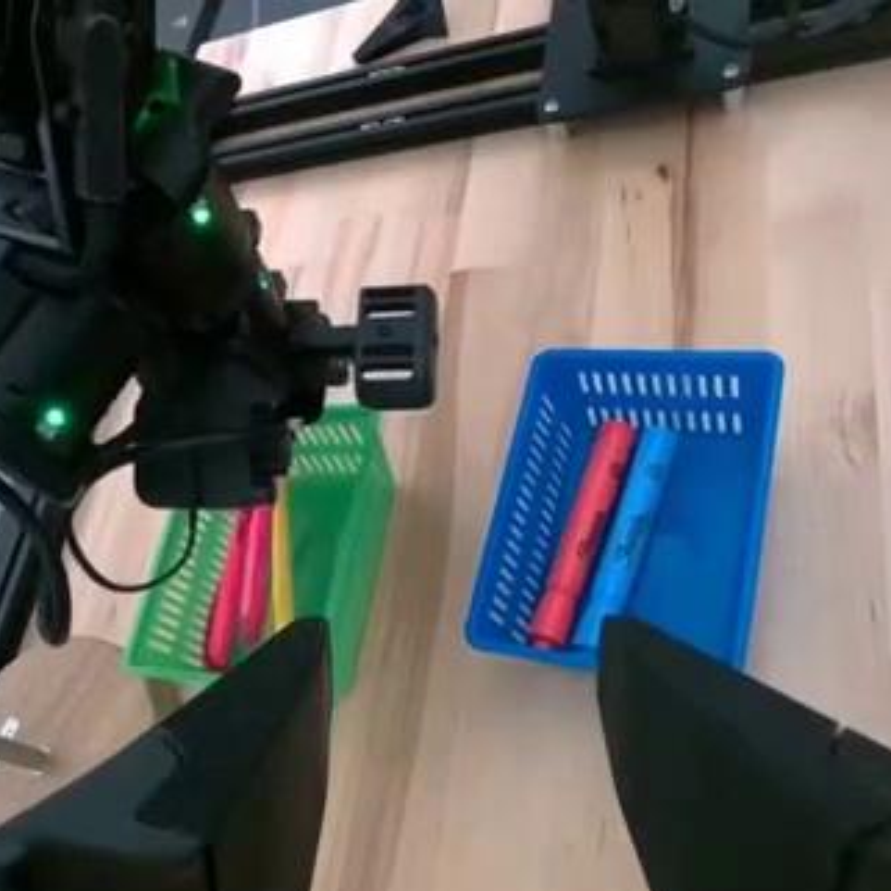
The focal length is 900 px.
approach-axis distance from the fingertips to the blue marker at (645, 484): 31.1 centimetres
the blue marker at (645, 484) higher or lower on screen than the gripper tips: higher
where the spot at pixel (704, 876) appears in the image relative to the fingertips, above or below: below
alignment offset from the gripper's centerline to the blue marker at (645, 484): right 11.0 centimetres, down 8.0 centimetres
